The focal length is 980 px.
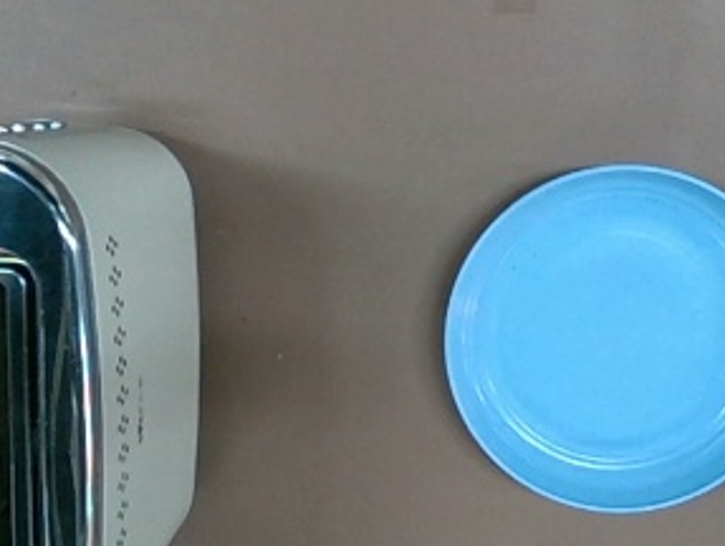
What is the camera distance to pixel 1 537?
461 millimetres

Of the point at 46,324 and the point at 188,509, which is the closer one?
the point at 46,324

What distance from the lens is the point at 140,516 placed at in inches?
18.67

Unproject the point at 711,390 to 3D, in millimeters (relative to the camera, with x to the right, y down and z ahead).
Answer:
(201, 67, 555)

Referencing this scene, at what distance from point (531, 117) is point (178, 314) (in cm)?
22.1

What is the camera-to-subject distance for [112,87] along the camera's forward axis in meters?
0.561

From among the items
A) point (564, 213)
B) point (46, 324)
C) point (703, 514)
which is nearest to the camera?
point (46, 324)

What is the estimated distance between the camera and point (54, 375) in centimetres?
40.2

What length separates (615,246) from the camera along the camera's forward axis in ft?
1.793

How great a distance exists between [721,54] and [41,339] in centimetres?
38.1

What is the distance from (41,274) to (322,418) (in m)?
0.235

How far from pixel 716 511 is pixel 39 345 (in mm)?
398

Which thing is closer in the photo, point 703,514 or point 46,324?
point 46,324

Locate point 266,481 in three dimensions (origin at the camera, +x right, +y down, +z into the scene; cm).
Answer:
(-5.6, 12.3, 59.7)

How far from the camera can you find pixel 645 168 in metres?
0.524

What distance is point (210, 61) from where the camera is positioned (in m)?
0.553

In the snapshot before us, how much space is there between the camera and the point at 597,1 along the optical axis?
1.734ft

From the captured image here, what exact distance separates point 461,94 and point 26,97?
0.248 m

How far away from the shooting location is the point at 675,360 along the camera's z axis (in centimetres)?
55.6

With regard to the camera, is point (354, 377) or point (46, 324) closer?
point (46, 324)

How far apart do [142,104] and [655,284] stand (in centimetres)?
30.9

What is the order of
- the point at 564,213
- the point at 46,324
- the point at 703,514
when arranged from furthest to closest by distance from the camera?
the point at 703,514, the point at 564,213, the point at 46,324

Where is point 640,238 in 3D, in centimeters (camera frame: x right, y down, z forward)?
(15.7, -1.9, 54.4)
